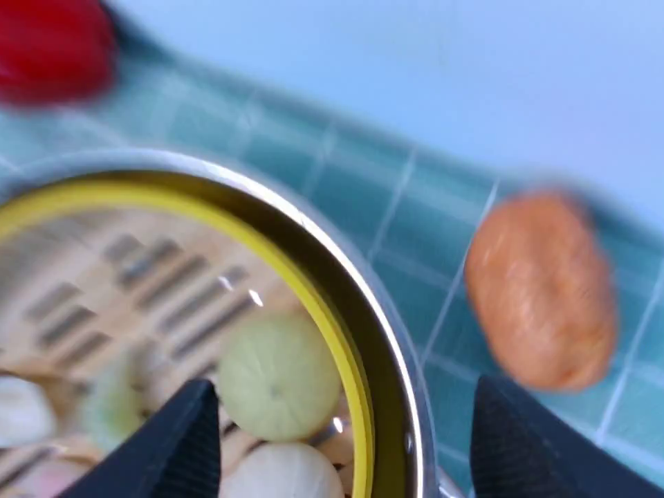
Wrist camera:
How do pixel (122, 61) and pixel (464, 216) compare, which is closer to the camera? pixel (464, 216)
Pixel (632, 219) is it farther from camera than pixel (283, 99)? no
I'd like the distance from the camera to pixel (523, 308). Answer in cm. 27.3
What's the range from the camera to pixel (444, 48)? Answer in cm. 24.7
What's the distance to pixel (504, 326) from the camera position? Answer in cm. 28.1
